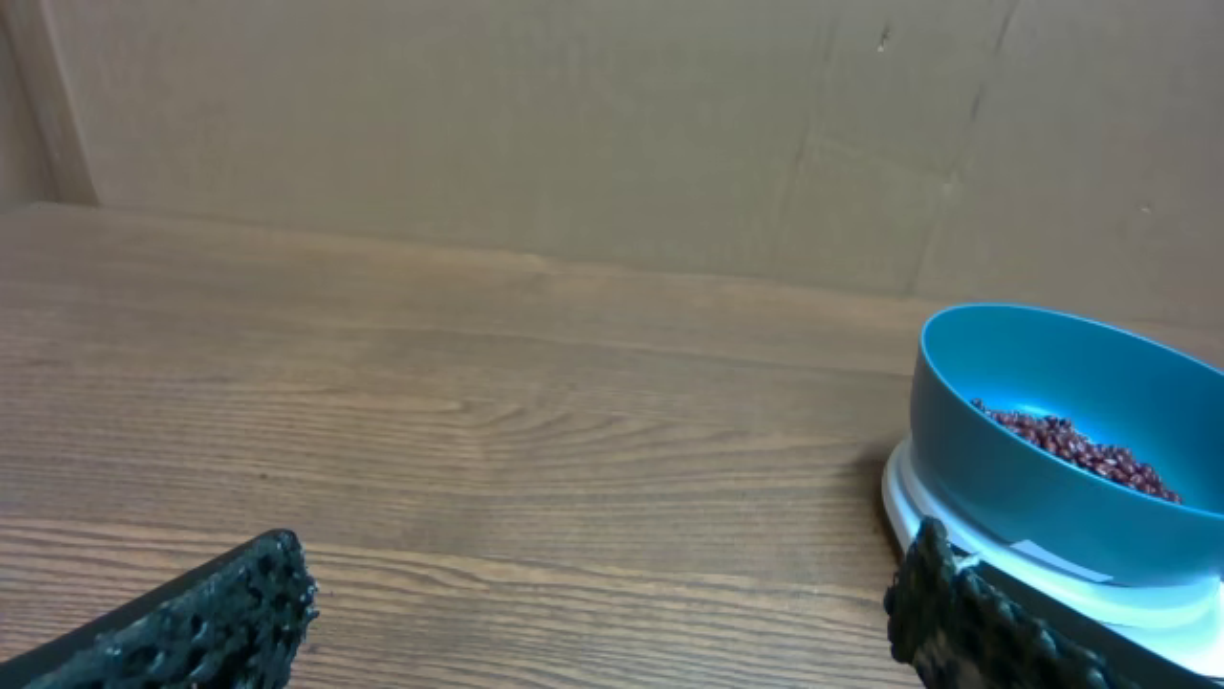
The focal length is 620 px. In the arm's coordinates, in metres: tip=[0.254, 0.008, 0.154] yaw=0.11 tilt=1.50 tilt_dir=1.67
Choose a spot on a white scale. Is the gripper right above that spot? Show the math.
White scale: at (1167, 615)
Spot straight below the gripper: below the picture
Error right in the picture ≈ 0.255 m
Error up in the picture ≈ 0.108 m
Picture right, in the arm's axes = (cos(yaw), sin(yaw)) = (cos(0.11), sin(0.11)) = (0.994, 0.110)
Picture up, in the arm's axes = (-sin(yaw), cos(yaw)) = (-0.110, 0.994)
Move = error right × picture right + error up × picture up = 0.255 × (0.994, 0.110) + 0.108 × (-0.110, 0.994) = (0.242, 0.135) m
Goal = tip + move = (0.254, 0.008) + (0.242, 0.135) = (0.496, 0.143) m
Length of the move = √(0.242² + 0.135²) = 0.277 m
Lined up (within 0.02 m)? 0.277 ≥ 0.02, so no
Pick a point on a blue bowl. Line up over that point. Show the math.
Blue bowl: at (1043, 362)
Spot straight below the gripper: below the picture
Error right in the picture ≈ 0.264 m
Error up in the picture ≈ 0.246 m
Picture right, in the arm's axes = (cos(yaw), sin(yaw)) = (cos(0.11), sin(0.11)) = (0.994, 0.110)
Picture up, in the arm's axes = (-sin(yaw), cos(yaw)) = (-0.110, 0.994)
Move = error right × picture right + error up × picture up = 0.264 × (0.994, 0.110) + 0.246 × (-0.110, 0.994) = (0.235, 0.274) m
Goal = tip + move = (0.254, 0.008) + (0.235, 0.274) = (0.489, 0.282) m
Length of the move = √(0.235² + 0.274²) = 0.361 m
Lined up to begin with (within 0.02 m)? 0.361 ≥ 0.02, so no
